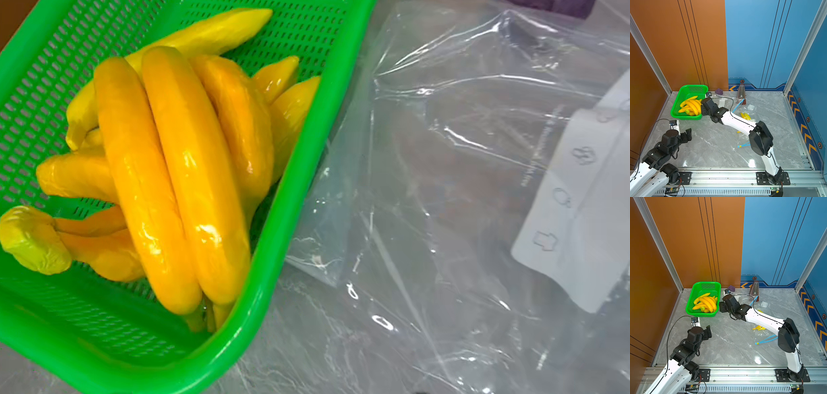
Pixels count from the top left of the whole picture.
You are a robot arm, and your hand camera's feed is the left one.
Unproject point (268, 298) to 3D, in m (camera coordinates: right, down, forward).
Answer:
(-0.024, 0.045, 0.225)

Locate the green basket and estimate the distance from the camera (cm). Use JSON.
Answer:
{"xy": [55, 74], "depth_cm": 35.5}

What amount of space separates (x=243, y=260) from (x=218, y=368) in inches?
1.95

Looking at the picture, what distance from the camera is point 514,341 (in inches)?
11.08

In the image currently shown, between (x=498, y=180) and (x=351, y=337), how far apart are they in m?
0.140

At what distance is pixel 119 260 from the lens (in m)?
0.269

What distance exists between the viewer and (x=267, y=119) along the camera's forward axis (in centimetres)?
27.0

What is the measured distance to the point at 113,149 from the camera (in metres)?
0.250

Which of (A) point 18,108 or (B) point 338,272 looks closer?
(B) point 338,272

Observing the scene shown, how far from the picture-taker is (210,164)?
0.232 meters

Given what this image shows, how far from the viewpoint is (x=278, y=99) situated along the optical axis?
12.10 inches

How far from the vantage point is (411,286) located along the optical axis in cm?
30.3

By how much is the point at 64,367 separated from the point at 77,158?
0.465ft

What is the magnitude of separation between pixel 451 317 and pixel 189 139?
0.610 feet

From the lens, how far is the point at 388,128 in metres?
0.352

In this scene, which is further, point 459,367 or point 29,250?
point 459,367

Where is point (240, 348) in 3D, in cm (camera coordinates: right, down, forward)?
(-3.6, 6.5, 21.5)

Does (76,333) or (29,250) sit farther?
(76,333)
